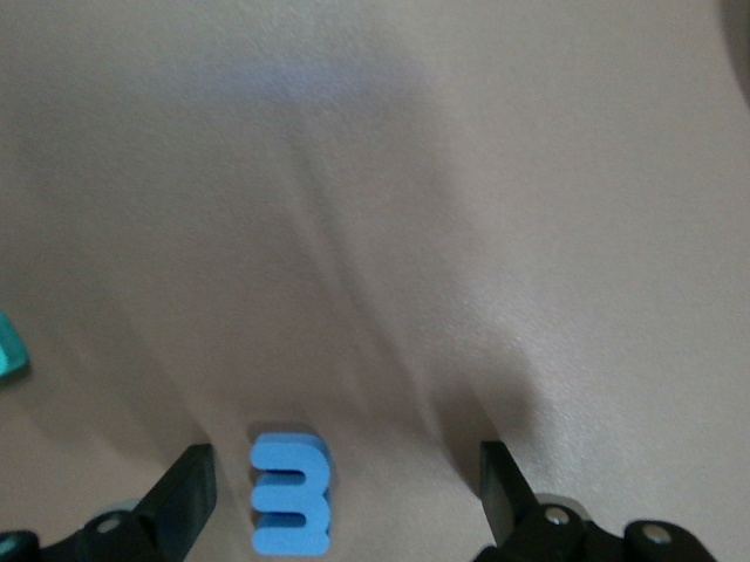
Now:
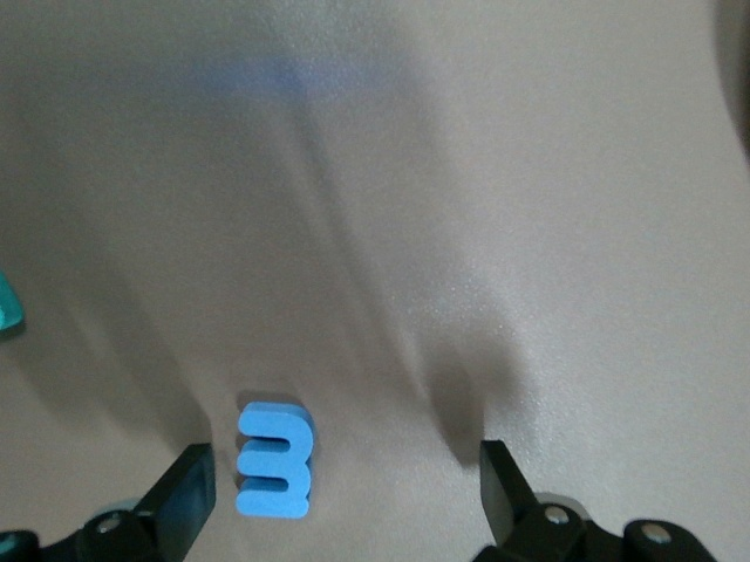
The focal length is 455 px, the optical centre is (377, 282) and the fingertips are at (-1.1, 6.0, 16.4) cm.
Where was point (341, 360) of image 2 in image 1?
[353, 384]
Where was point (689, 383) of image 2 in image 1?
[728, 387]
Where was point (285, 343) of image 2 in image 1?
[294, 370]
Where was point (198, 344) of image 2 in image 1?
[204, 375]
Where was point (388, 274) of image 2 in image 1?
[396, 291]
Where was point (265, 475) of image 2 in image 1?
[281, 511]
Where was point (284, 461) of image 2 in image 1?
[300, 495]
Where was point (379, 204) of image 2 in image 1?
[382, 219]
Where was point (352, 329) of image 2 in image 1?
[362, 351]
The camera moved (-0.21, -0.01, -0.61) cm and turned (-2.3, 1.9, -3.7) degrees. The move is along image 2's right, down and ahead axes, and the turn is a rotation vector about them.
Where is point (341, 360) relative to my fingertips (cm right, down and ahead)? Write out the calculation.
Match in image 1: (353, 384)
Lens distortion: small
Corrected for the turn = (353, 384) rotated by (2.3, -1.9, 3.7) degrees = (332, 363)
Parallax in x = 332 - 341 = -9 px, too small to triangulate
Estimated depth ≈ 15.0 cm
Right of the camera = (x - centre x) * depth / focal length = (341 - 377) * 15.0 / 455 = -1.2 cm
Down from the camera = (y - centre y) * depth / focal length = (360 - 282) * 15.0 / 455 = 2.6 cm
Offset = (right, down, depth) - fingertips = (-1.2, 2.6, 15.0) - (-1.1, 6.0, 16.4) = (-0.1, -3.4, -1.4) cm
Would closing now pinch that exact spot? no
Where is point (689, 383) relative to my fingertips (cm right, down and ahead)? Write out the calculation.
Match in image 1: (728, 387)
Lens distortion: small
Corrected for the turn = (728, 387) rotated by (2.3, -1.9, 3.7) degrees = (695, 387)
Parallax in x = 695 - 689 = 6 px, too small to triangulate
Estimated depth ≈ 15.4 cm
Right of the camera ≈ 10.7 cm
Down from the camera ≈ 3.5 cm
Offset = (right, down, depth) - fingertips = (10.7, 3.5, 15.4) - (-1.1, 6.0, 16.4) = (11.8, -2.5, -1.0) cm
Would closing now pinch that exact spot? no
